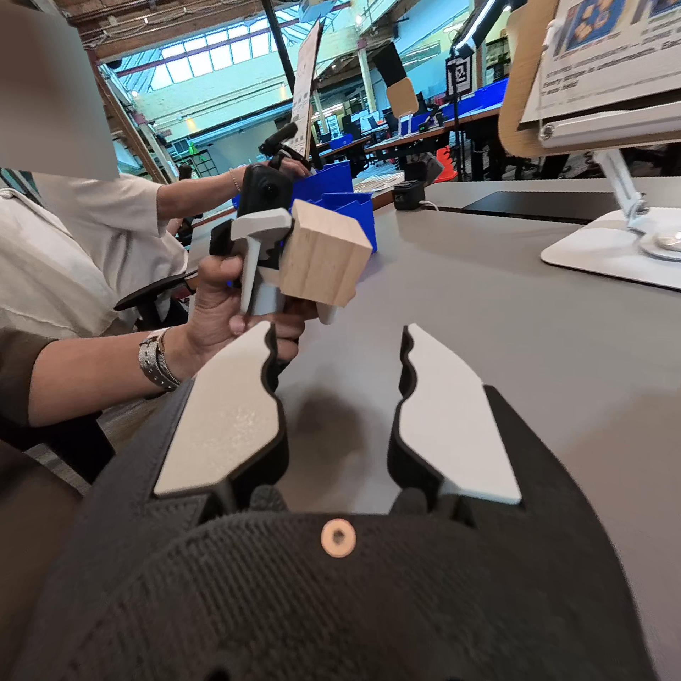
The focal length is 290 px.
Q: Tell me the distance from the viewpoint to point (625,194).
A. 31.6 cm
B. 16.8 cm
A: A. 31.6 cm
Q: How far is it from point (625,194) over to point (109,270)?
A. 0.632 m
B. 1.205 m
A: B. 1.205 m
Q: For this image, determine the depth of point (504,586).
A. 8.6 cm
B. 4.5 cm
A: B. 4.5 cm
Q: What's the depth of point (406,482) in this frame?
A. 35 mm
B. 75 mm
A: B. 75 mm
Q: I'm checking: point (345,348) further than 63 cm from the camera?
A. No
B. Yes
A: A. No
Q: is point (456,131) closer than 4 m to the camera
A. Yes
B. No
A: A. Yes
